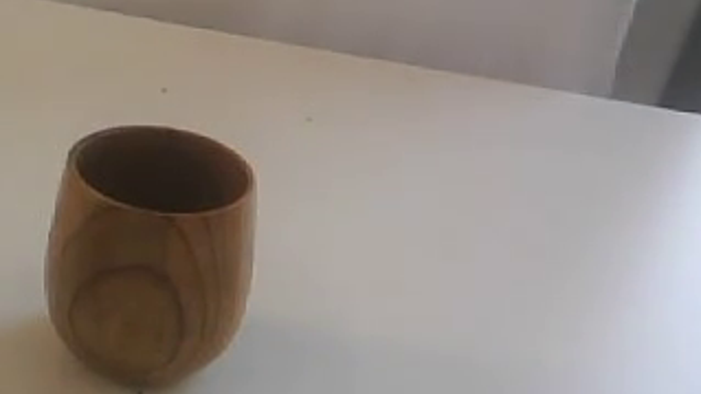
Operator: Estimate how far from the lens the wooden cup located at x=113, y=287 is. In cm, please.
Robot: 36.1cm
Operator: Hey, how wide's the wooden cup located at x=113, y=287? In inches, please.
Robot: 2.8in
